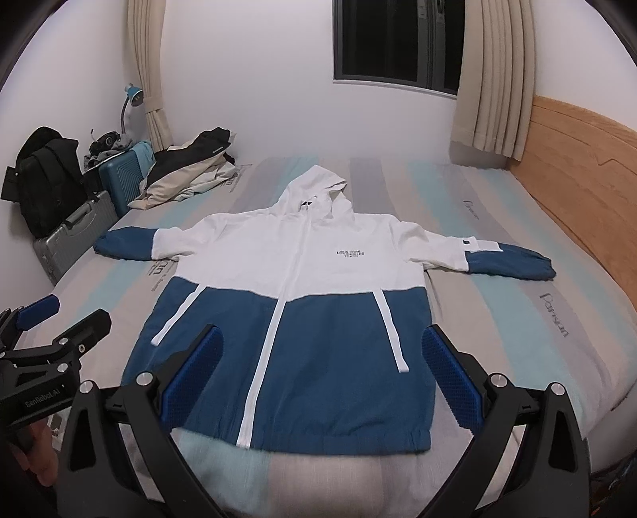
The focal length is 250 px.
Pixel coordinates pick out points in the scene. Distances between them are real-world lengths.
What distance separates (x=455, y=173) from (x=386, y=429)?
46.14 inches

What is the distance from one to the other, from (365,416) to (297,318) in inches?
7.78

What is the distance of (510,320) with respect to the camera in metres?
0.387

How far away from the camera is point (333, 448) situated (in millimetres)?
240

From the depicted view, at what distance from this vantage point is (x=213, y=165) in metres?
0.984

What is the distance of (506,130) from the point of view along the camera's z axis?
891 mm

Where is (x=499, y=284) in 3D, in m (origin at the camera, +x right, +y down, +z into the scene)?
(0.419, 0.058, 0.473)

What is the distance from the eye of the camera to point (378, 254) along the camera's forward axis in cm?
56.6

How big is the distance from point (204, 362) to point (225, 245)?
555 mm

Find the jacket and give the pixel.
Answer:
[303,319]

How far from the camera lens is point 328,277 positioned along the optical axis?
0.500 metres

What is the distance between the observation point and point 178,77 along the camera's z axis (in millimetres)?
879

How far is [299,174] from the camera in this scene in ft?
3.289

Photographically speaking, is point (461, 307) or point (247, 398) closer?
point (247, 398)

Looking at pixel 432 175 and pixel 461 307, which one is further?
pixel 432 175

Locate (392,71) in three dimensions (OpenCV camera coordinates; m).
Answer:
(0.351, -0.949, 0.935)

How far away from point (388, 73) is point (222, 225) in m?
1.080
